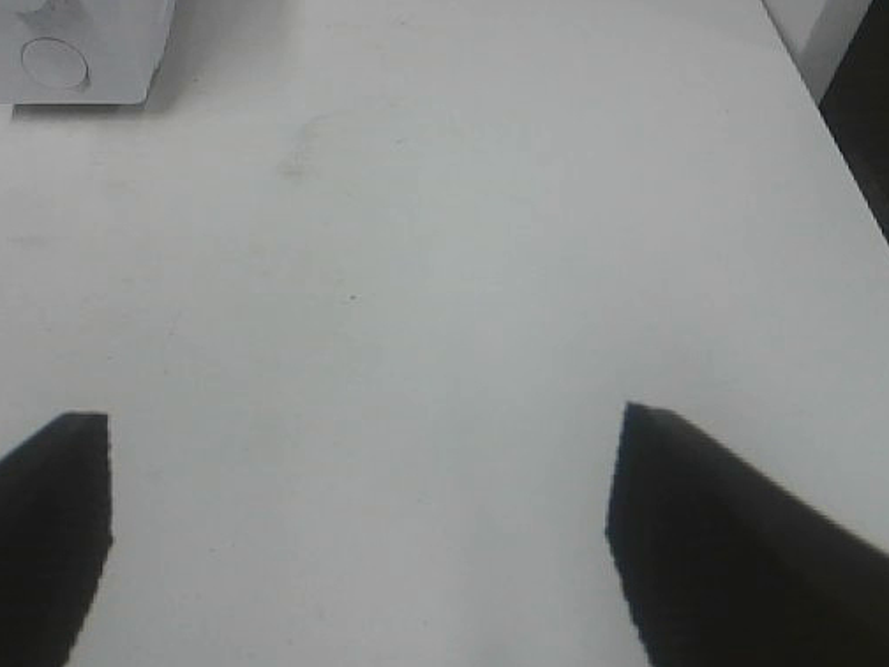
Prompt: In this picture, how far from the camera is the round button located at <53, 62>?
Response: I'd estimate 0.492 metres.

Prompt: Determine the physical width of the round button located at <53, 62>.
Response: Best guess: 0.035 metres.

